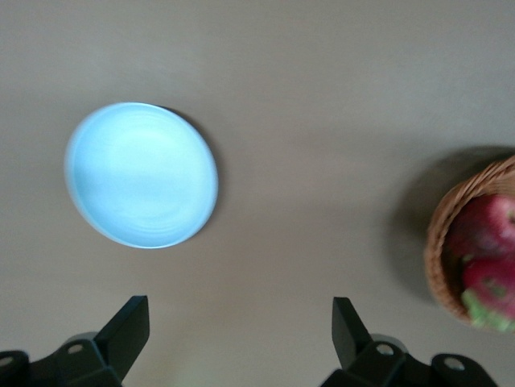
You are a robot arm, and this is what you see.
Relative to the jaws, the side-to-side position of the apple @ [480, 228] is 10.1 inches right.
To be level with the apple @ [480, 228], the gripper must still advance 7.3 inches.
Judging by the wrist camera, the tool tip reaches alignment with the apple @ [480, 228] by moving up.
